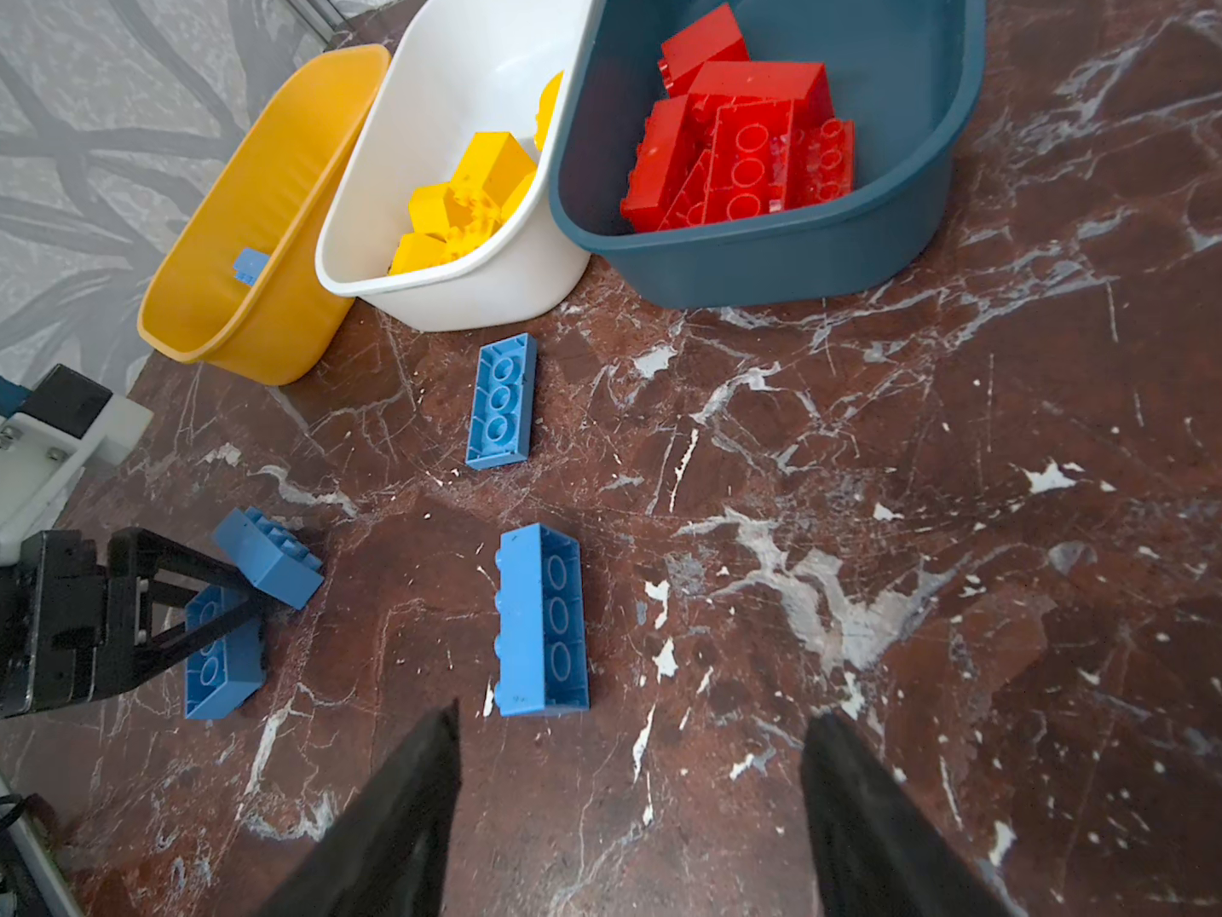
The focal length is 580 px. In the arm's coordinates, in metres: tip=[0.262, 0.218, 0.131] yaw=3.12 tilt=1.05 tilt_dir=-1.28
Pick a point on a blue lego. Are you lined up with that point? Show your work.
Blue lego: pixel (538, 645)
Spot straight below the gripper: (789, 742)
Gap right in the image ≈ -0.079 m
Gap up in the image ≈ 0.029 m
Image right, in the arm's axes = (cos(yaw), sin(yaw)) = (cos(3.12), sin(3.12)) = (-1.000, 0.022)
Image up, in the arm's axes = (-sin(yaw), cos(yaw)) = (-0.022, -1.000)
Move = gap right * image right + gap up * image up = -0.079 * (-1.000, 0.022) + 0.029 * (-0.022, -1.000) = (0.078, -0.031) m
New position = tip + move = (0.262, 0.218) + (0.078, -0.031) = (0.340, 0.187) m
Distance to move = sqrt(0.078^2 + (-0.031)^2) = 0.084 m
Lined up (within 0.02 m)? 0.084 >= 0.02, so no
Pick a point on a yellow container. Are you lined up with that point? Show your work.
Yellow container: pixel (260, 332)
Spot straight below the gripper: (789, 742)
Gap right in the image ≈ -0.286 m
Gap up in the image ≈ 0.215 m
Image right, in the arm's axes = (cos(yaw), sin(yaw)) = (cos(3.12), sin(3.12)) = (-1.000, 0.022)
Image up, in the arm's axes = (-sin(yaw), cos(yaw)) = (-0.022, -1.000)
Move = gap right * image right + gap up * image up = -0.286 * (-1.000, 0.022) + 0.215 * (-0.022, -1.000) = (0.281, -0.221) m
New position = tip + move = (0.262, 0.218) + (0.281, -0.221) = (0.543, -0.003) m
Distance to move = sqrt(0.281^2 + (-0.221)^2) = 0.357 m
Lined up (within 0.02 m)? 0.357 >= 0.02, so no
